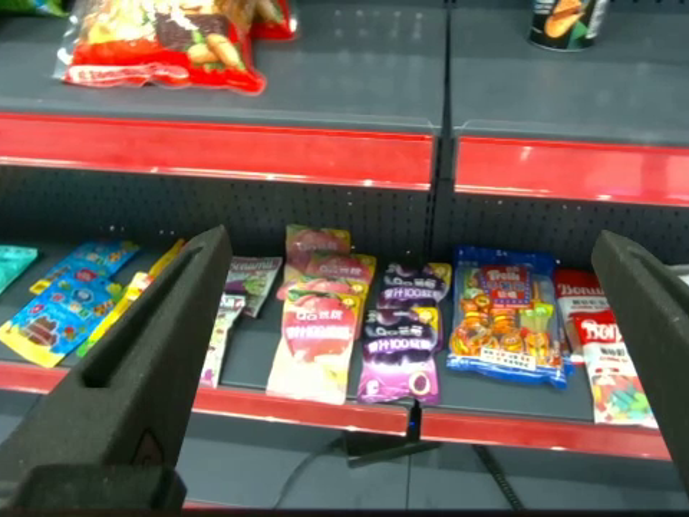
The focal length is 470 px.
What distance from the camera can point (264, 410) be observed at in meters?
0.644

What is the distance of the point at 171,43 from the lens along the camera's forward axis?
400mm

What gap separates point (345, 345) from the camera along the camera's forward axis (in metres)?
0.662

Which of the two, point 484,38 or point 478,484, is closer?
point 484,38

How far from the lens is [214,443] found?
3.120 feet

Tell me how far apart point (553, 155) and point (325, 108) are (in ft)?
0.564

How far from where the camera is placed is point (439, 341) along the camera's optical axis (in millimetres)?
671

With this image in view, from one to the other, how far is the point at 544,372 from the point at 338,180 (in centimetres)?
42.7

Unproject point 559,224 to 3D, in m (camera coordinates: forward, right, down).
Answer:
(0.734, 0.343, -0.053)

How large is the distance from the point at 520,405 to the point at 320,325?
0.290 metres

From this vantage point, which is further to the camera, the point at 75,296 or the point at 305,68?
the point at 75,296

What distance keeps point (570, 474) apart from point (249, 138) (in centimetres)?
88.5

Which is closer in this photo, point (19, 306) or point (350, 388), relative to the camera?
point (350, 388)

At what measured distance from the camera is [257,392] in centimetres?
64.1

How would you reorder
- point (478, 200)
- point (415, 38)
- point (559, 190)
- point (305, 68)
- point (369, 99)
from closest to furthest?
point (559, 190) → point (369, 99) → point (305, 68) → point (415, 38) → point (478, 200)

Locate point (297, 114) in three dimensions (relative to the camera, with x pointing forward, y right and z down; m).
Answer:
(0.364, -0.034, -0.108)

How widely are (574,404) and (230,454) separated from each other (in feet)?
2.128

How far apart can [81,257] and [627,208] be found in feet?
2.886

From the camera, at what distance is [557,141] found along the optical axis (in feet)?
1.061

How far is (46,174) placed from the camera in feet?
2.745

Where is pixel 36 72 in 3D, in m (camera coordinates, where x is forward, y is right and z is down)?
(0.452, -0.273, -0.166)

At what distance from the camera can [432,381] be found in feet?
2.051

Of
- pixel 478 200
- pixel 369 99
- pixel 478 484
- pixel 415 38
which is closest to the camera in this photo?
pixel 369 99
